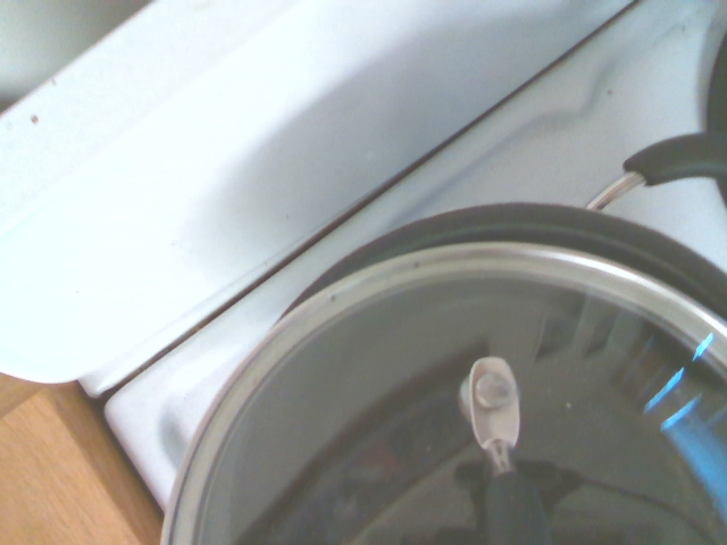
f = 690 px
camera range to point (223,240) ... 248 millimetres
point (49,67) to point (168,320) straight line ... 138 millimetres
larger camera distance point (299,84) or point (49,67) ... point (49,67)
